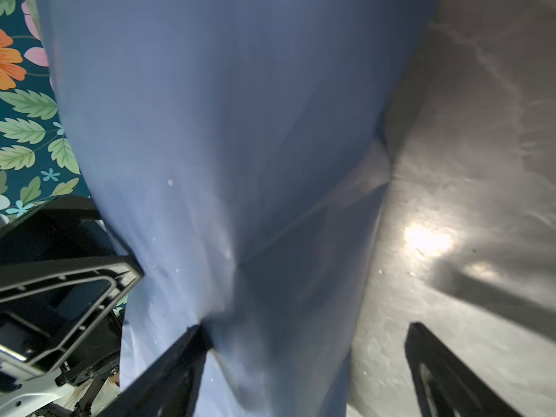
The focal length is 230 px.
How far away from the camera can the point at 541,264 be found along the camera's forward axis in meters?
0.068

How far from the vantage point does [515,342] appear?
0.082m

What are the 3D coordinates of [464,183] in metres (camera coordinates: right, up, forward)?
(0.068, 0.008, 0.076)

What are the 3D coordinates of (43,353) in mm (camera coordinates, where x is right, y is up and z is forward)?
(-126, -74, 147)

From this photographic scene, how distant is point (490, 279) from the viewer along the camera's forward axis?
8.1cm

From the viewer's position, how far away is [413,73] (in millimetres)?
76

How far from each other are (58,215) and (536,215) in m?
0.260

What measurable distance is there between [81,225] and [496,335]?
0.252 metres

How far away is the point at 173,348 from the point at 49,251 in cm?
15.9

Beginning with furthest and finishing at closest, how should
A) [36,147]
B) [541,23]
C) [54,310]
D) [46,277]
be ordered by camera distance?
[36,147] → [54,310] → [46,277] → [541,23]

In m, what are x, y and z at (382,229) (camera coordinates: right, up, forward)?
(0.050, -0.009, 0.106)

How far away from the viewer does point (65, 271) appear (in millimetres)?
132

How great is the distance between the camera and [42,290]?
134 mm

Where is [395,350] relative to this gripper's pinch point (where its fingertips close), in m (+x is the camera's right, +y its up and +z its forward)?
(0.056, -0.029, 0.033)

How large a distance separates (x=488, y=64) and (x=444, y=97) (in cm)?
1.3

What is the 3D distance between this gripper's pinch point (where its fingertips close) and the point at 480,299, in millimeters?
73

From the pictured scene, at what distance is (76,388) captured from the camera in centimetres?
37.1

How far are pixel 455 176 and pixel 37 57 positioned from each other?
739 mm

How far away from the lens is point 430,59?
0.071 meters

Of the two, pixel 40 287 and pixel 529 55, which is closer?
pixel 529 55

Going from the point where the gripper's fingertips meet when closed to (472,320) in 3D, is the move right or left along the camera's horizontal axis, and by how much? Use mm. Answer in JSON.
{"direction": "right", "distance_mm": 72}

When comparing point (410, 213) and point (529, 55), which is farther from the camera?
point (410, 213)

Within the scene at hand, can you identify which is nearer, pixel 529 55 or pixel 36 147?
pixel 529 55

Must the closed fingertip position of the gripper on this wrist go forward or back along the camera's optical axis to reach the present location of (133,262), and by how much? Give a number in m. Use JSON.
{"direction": "forward", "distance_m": 0.046}

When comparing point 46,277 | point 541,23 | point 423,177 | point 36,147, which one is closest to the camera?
point 541,23

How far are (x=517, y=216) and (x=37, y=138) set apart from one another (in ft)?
2.535

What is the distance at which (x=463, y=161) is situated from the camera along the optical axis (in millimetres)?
74
